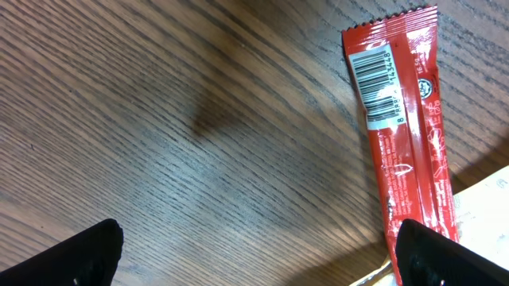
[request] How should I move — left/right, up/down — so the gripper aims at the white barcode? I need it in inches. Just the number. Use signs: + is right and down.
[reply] (1.9, -2.1)
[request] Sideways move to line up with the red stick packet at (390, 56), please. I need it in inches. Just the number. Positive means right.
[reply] 2.1
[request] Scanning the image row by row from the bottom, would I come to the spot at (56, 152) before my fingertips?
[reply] no
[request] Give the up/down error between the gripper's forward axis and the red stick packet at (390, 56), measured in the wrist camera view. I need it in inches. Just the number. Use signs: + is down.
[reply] -2.3
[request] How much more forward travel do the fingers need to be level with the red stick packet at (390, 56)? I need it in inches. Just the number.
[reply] 1.4
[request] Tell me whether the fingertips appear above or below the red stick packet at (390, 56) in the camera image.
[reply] below
